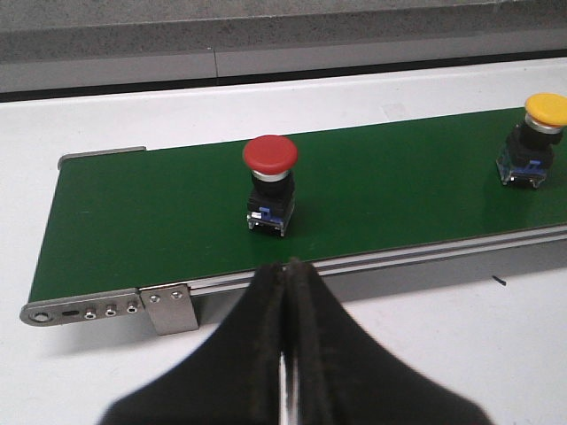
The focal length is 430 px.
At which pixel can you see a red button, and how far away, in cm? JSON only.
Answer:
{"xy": [267, 181], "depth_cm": 30.4}

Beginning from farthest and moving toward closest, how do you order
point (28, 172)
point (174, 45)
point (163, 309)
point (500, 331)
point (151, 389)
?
point (174, 45), point (28, 172), point (500, 331), point (163, 309), point (151, 389)

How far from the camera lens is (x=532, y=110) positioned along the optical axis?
1.109ft

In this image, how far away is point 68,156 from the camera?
1.329 feet

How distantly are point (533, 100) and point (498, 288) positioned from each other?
0.166 metres

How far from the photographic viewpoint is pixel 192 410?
0.057 m

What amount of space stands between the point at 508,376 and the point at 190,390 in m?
0.355

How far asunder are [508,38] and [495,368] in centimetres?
47.3

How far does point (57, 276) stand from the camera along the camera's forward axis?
318 millimetres

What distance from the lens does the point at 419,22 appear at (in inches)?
22.72

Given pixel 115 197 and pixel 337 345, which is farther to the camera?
pixel 115 197

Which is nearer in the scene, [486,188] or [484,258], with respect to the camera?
[486,188]

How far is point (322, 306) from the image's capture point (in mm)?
91

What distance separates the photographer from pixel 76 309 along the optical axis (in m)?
0.308

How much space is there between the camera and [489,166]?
0.400 metres

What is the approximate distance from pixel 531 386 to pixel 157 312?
0.292m

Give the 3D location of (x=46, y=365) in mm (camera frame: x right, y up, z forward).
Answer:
(-187, -136, 345)

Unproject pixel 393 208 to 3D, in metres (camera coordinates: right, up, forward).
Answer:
(0.092, -0.013, 0.365)
